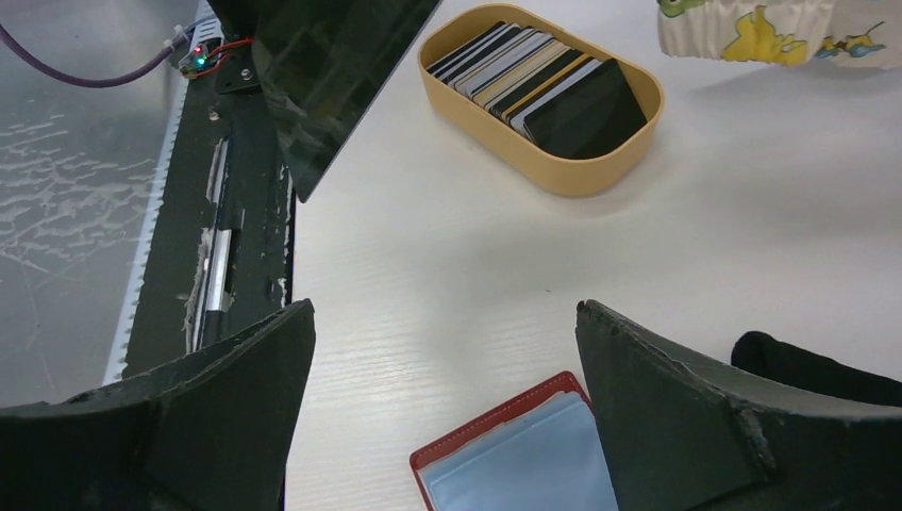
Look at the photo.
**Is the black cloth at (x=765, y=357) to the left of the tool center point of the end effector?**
no

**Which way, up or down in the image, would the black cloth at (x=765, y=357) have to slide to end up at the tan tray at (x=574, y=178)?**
up

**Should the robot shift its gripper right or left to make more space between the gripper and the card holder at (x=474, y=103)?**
left

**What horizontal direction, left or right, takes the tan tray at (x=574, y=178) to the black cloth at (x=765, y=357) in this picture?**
right

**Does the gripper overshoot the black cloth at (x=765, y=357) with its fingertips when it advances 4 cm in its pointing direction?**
yes

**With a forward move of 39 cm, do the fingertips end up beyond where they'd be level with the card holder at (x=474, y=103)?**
yes

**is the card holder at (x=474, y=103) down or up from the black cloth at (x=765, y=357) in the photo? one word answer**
up

